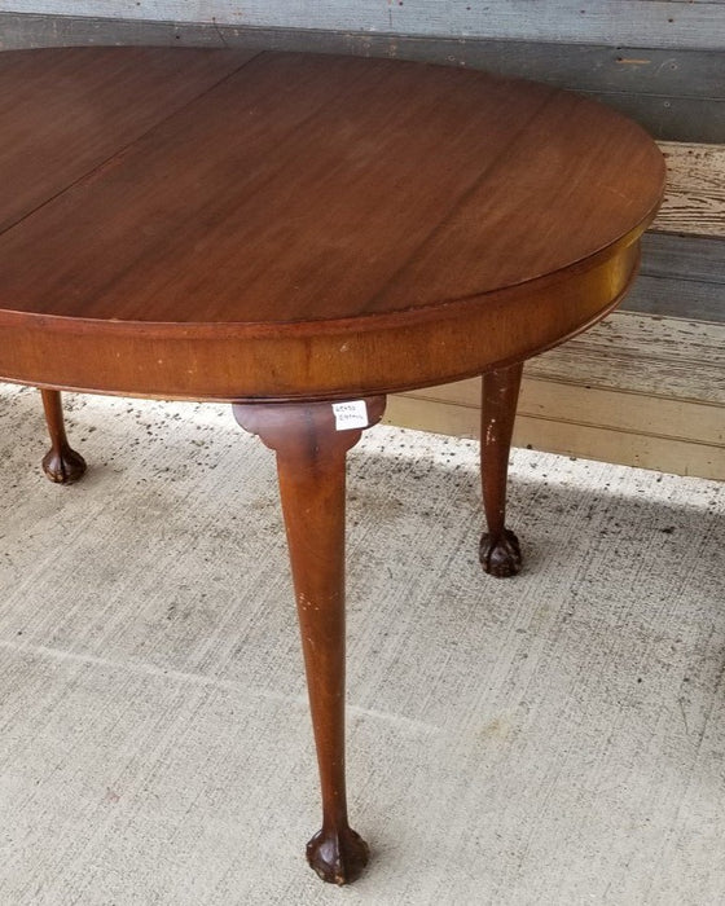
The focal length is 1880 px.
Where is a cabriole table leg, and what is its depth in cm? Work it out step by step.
Position in the image: (320, 588)
Edge pixels: (308, 405), (339, 883)
Size in pixels = sqrt((339 - 308)^2 + (883 - 405)^2) = 479 px
Real size: about 55.5 cm
Depth = focal length * real size / size in pixels = 1880 * 55.5 / 479 = 217.8 cm
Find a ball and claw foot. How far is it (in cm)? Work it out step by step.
Position in the image: (338, 856)
Edge pixels: (307, 850), (367, 860)
Size in pixels = sqrt((367 - 307)^2 + (860 - 850)^2) = 61 px
Real size: about 7.6 cm
Depth = focal length * real size / size in pixels = 1880 * 7.6 / 61 = 234.2 cm
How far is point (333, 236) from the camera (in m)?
2.152
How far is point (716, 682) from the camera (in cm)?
267.1
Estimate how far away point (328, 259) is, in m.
2.097
